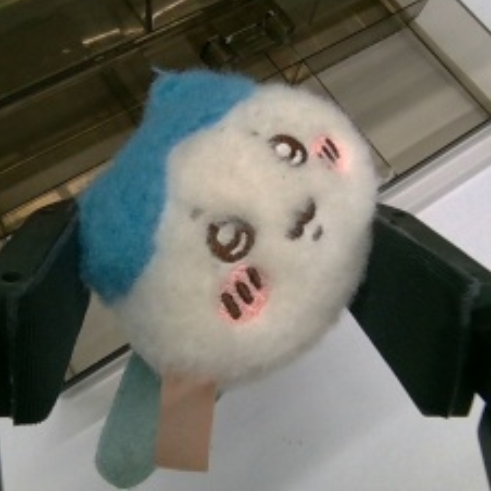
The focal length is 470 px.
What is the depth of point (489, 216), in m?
0.200
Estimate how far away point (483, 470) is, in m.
0.165
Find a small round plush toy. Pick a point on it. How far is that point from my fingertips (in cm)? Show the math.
Where the fingertips would meet: pixel (229, 238), depth: about 11.2 cm
Small round plush toy: pixel (229, 203), depth: about 7.1 cm
Forward = object depth - fingertip depth = 7.1 - 11.2 = -4.1 cm
Right of the fingertips: about -0.3 cm
Down from the fingertips: about -0.6 cm
Distance = sqrt(forward^2 + right^2 + down^2) = sqrt((-4.1)^2 + (-0.3)^2 + (-0.6)^2) = 4.2 cm
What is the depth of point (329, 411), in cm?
16.9
